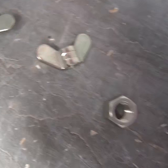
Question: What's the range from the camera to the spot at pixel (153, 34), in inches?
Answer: Maybe 7.9in.

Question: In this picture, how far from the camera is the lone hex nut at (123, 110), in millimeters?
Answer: It's roughly 174mm from the lens.

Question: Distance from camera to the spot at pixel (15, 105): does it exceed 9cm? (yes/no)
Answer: yes

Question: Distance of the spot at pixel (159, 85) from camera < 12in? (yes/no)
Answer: yes

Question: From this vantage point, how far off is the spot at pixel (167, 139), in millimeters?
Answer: It's 197mm away.

